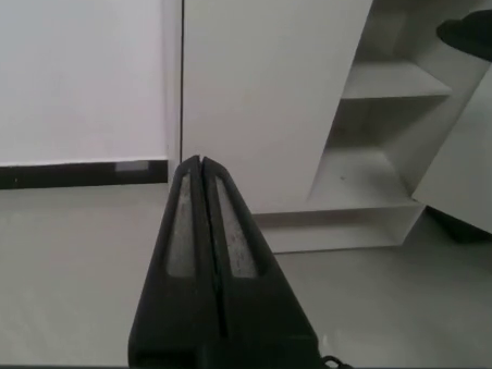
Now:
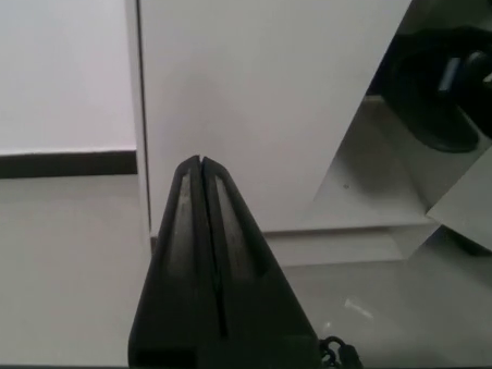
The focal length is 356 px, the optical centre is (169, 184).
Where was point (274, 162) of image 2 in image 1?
[283, 145]
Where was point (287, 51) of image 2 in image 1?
[289, 55]
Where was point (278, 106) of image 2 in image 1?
[283, 97]
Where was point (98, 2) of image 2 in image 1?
[138, 36]
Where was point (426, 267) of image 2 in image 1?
[417, 251]
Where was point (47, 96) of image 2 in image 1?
[91, 112]
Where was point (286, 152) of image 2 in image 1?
[292, 136]
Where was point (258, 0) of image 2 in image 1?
[268, 19]
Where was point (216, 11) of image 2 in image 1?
[240, 27]
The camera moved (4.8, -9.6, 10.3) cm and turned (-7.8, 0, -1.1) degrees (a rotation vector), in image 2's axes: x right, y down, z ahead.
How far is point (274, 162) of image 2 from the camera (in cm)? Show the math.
In image 1: (283, 145)
Lens distortion: small
With the camera's turn undone = (283, 145) rotated by (7.8, 0, 1.1) degrees = (287, 97)
Parallax in y = 97 - 162 = -65 px
Pixels from centre = 97 - 184 = -87 px
Depth = (focal length * move down - pixels from centre * move ahead) / parallax = (356 * (-9.6) - (-87) * 10.3) / (-65) = (-3417.6 - (-896.1)) / (-65) = -2521.5 / (-65) = 38.8 cm
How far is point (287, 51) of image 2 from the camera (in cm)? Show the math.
In image 1: (289, 55)
Lens distortion: small
With the camera's turn undone = (289, 55) rotated by (7.8, 0, 1.1) degrees = (299, 0)
Parallax in y = 0 - 51 = -51 px
Pixels from centre = 0 - 184 = -184 px
Depth = (focal length * move down - pixels from centre * move ahead) / parallax = (356 * (-9.6) - (-184) * 10.3) / (-51) = (-3417.6 - (-1895.2)) / (-51) = -1522.4 / (-51) = 29.9 cm
